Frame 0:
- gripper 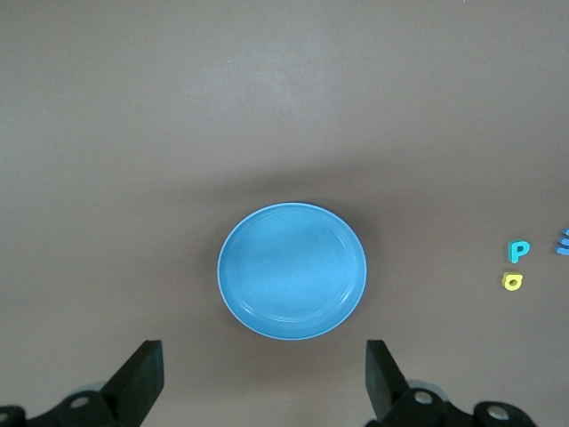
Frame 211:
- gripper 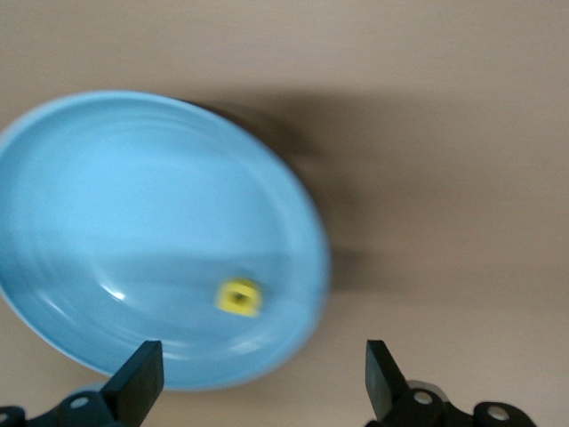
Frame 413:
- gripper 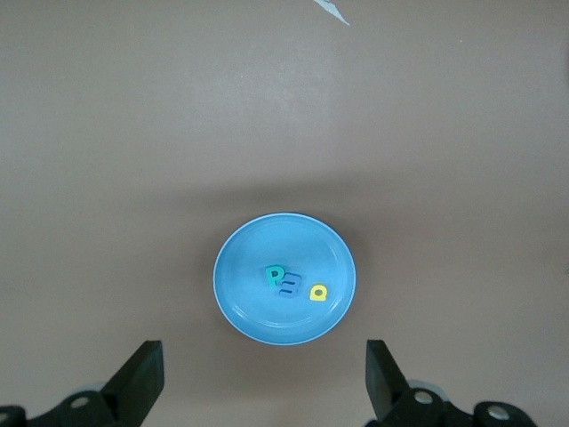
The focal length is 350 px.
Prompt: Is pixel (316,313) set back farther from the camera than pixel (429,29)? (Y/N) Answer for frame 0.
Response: Y

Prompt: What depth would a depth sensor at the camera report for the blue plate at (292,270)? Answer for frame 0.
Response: Roughly 47.4 centimeters

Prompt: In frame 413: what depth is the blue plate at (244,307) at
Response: Roughly 50.1 centimeters

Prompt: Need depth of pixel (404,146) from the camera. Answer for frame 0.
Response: Roughly 44.0 centimeters

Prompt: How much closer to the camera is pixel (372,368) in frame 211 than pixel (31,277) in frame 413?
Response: 35.3 centimeters

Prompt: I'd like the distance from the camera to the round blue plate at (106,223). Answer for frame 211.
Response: Roughly 21.0 centimeters

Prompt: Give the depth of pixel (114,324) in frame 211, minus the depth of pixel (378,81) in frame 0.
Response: -17.9 centimeters

